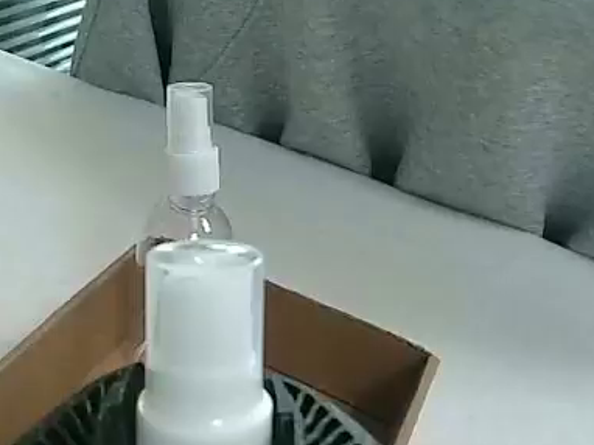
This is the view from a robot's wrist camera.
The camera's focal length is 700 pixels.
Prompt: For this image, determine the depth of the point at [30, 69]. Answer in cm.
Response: 57.9

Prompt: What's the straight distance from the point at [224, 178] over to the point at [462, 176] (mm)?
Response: 161

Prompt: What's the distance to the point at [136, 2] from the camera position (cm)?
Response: 52.7

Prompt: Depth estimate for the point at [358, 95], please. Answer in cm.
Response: 47.6

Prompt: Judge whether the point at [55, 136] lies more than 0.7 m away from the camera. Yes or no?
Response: No.

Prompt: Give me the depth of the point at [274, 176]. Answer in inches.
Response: 20.2

